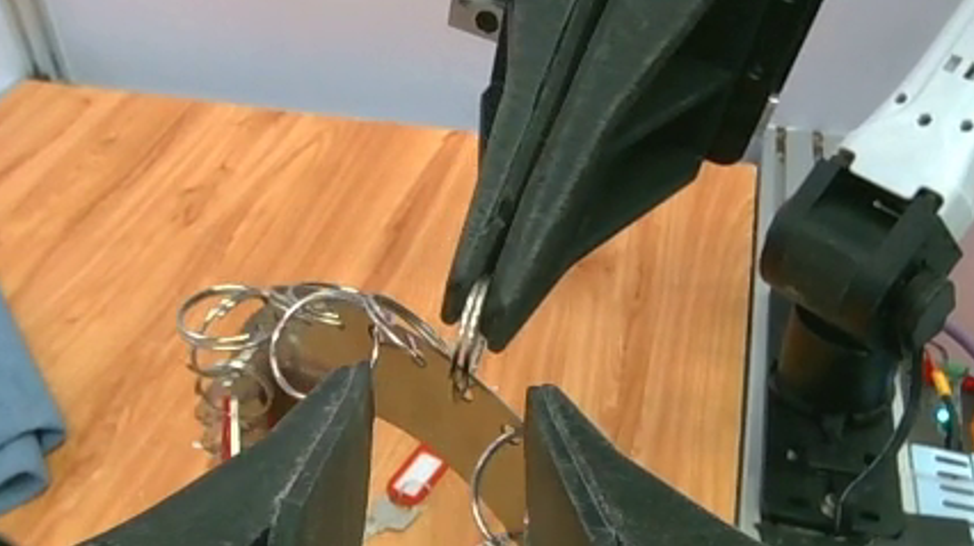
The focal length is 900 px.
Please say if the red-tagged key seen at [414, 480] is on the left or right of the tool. left
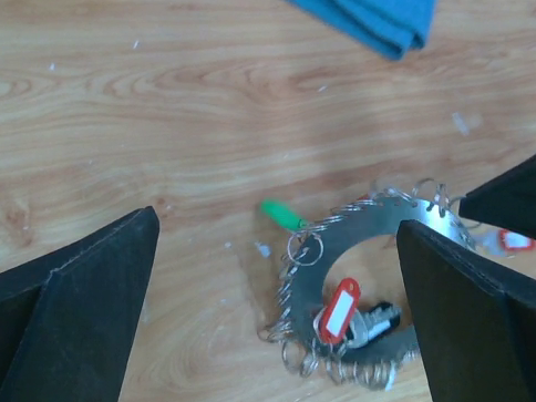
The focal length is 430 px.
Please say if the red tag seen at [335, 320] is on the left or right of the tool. right
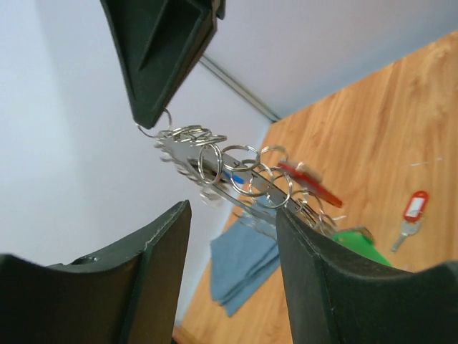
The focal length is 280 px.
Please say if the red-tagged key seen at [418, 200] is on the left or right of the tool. right
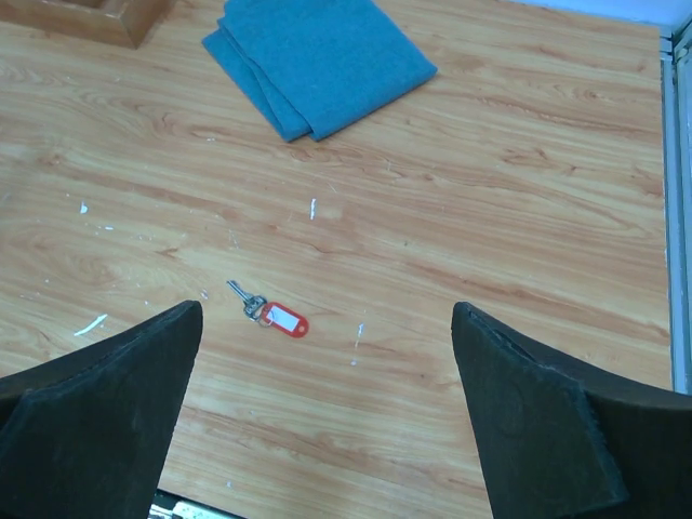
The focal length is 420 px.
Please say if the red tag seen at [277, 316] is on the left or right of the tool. left
